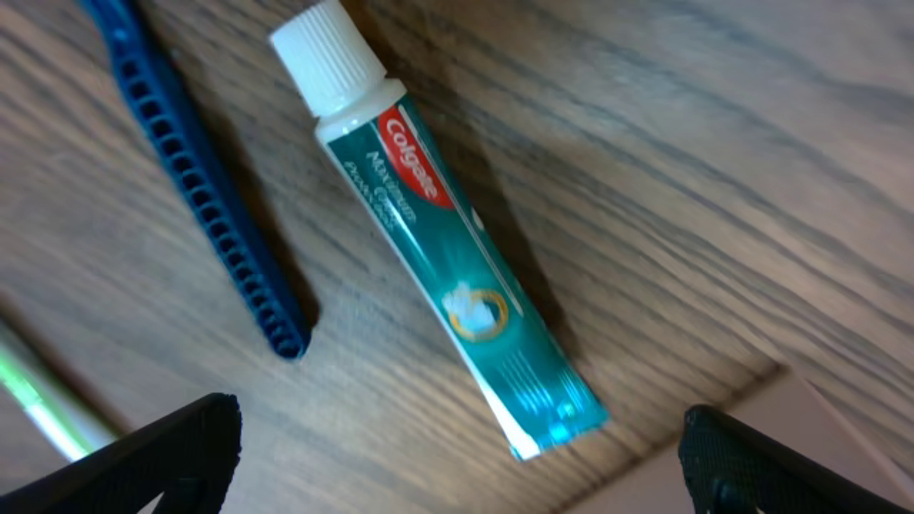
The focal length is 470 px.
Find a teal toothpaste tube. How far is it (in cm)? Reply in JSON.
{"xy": [443, 242], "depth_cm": 10.6}
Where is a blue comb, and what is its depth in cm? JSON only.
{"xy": [214, 200], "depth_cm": 11.4}
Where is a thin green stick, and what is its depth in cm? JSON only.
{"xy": [43, 394], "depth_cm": 14.7}
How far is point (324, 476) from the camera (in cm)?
17.5
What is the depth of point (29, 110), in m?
0.11
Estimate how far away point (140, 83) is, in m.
0.10
